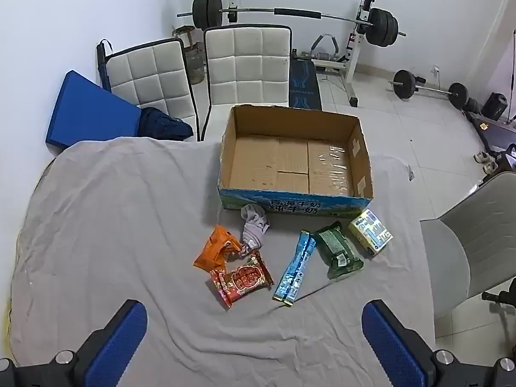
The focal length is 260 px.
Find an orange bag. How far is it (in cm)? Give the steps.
Location: (222, 243)
Edges: (207, 271), (230, 233)
Span in pixels = sqrt((230 - 207)^2 + (271 - 233)^2) = 44 px
Actual span: about 9.4 cm
Depth = focal length * actual span / span in pixels = 260 * 9.4 / 44 = 55.5 cm
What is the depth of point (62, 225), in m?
0.57
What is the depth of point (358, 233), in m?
0.56
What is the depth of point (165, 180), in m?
0.64
